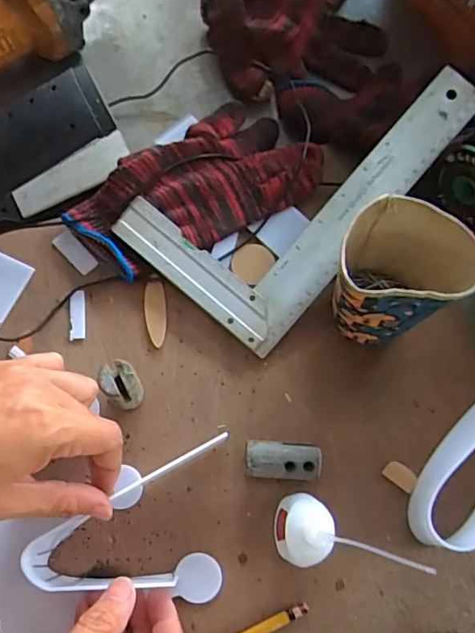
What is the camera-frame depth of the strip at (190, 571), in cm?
33.6
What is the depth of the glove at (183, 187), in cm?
40.4
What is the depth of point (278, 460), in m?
0.338
